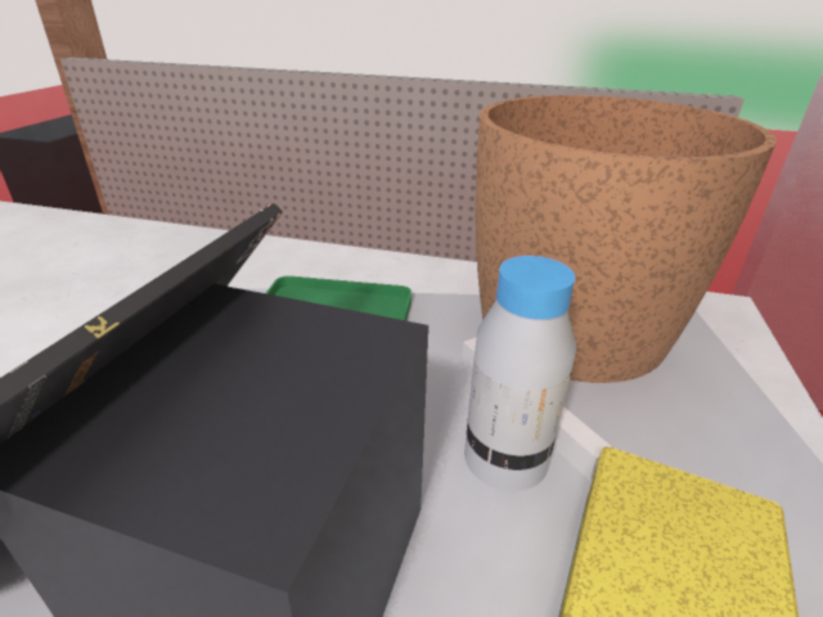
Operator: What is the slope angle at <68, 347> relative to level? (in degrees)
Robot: 41°
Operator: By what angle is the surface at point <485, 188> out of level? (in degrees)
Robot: 87°
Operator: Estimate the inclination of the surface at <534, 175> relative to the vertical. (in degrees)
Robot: 1°
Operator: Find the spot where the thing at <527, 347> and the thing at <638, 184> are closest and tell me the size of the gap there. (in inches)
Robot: 1.7 in
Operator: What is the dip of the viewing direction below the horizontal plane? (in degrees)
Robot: 32°
